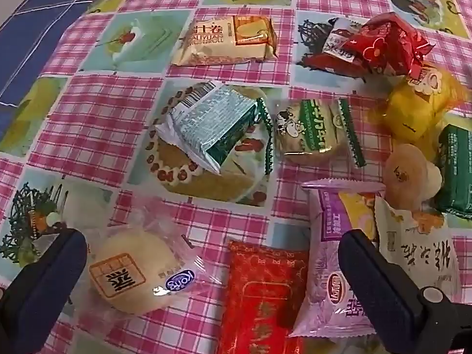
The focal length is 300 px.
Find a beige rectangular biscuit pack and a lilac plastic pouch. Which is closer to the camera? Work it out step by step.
Beige rectangular biscuit pack: pixel (231, 41), depth ≈ 25.7 cm
Lilac plastic pouch: pixel (328, 264), depth ≈ 15.1 cm
Compare the depths: 15.1 < 25.7
Closer to the camera: lilac plastic pouch
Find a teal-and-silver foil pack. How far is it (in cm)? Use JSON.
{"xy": [212, 124], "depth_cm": 22.4}
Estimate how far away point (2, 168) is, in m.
0.275
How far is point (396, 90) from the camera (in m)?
0.199
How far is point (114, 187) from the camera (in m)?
0.242
